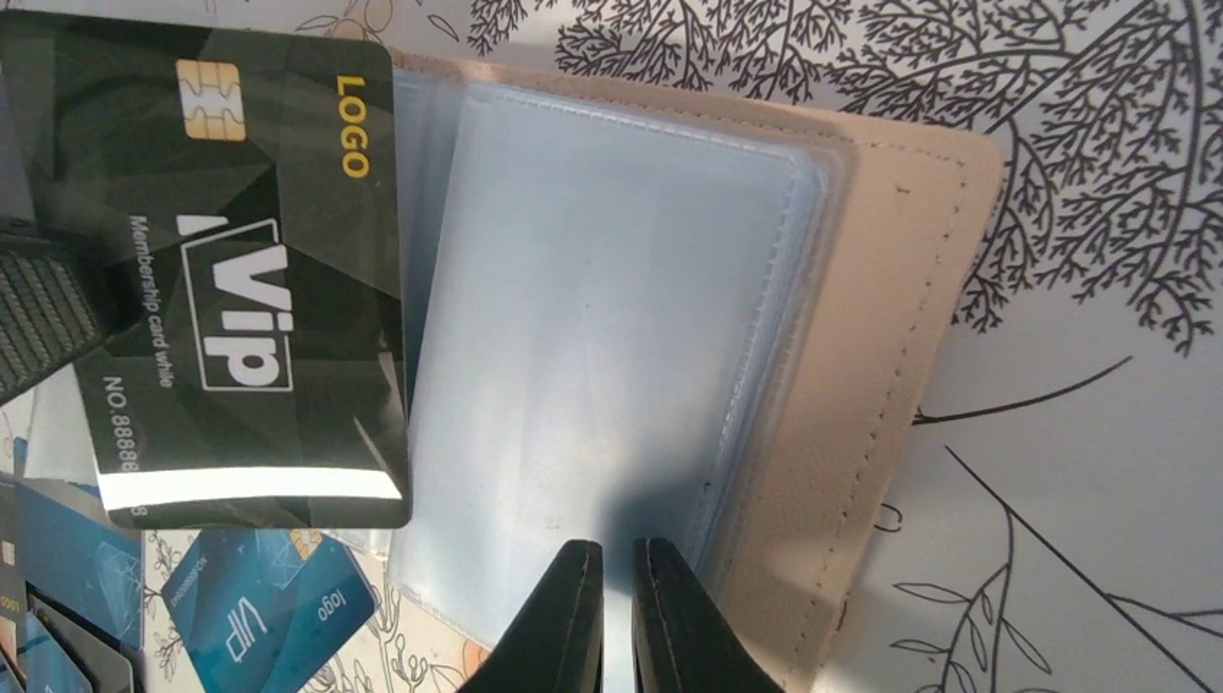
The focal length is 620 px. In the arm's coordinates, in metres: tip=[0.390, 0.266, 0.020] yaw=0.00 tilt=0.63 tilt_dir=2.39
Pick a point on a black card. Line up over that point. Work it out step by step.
Black card: pixel (205, 136)
Spot straight below the gripper: (631, 568)
Gap right in the picture ≈ -0.055 m
Gap up in the picture ≈ 0.068 m
Picture right, in the arm's axes = (cos(yaw), sin(yaw)) = (cos(0.00), sin(0.00)) = (1.000, 0.000)
Picture up, in the arm's axes = (-sin(yaw), cos(yaw)) = (0.000, 1.000)
Move = gap right × picture right + gap up × picture up = -0.055 × (1.000, 0.000) + 0.068 × (0.000, 1.000) = (-0.055, 0.068) m
New position = tip + move = (0.390, 0.266) + (-0.055, 0.068) = (0.335, 0.334) m
Distance to move = √((-0.055)² + 0.068²) = 0.087 m
Lined up before the move (within 0.02 m)? 0.087 ≥ 0.02, so no
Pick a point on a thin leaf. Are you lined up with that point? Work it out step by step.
Thin leaf: pixel (1021, 641)
Spot straight below the gripper: (631, 568)
Gap right in the picture ≈ 0.052 m
Gap up in the picture ≈ -0.004 m
Picture right, in the arm's axes = (cos(yaw), sin(yaw)) = (cos(0.00), sin(0.00)) = (1.000, 0.000)
Picture up, in the arm's axes = (-sin(yaw), cos(yaw)) = (0.000, 1.000)
Move = gap right × picture right + gap up × picture up = 0.052 × (1.000, 0.000) + (-0.004) × (0.000, 1.000) = (0.052, -0.004) m
New position = tip + move = (0.390, 0.266) + (0.052, -0.004) = (0.442, 0.262) m
Distance to move = √(0.052² + (-0.004)²) = 0.052 m
Lined up (within 0.02 m)? 0.052 ≥ 0.02, so no
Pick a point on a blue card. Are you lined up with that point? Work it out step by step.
Blue card: pixel (266, 592)
Spot straight below the gripper: (631, 568)
Gap right in the picture ≈ -0.113 m
Gap up in the picture ≈ -0.030 m
Picture right, in the arm's axes = (cos(yaw), sin(yaw)) = (cos(0.00), sin(0.00)) = (1.000, 0.000)
Picture up, in the arm's axes = (-sin(yaw), cos(yaw)) = (0.000, 1.000)
Move = gap right × picture right + gap up × picture up = -0.113 × (1.000, 0.000) + (-0.030) × (0.000, 1.000) = (-0.113, -0.030) m
New position = tip + move = (0.390, 0.266) + (-0.113, -0.030) = (0.277, 0.236) m
Distance to move = √((-0.113)² + (-0.030)²) = 0.117 m
Lined up (within 0.02 m)? 0.117 ≥ 0.02, so no
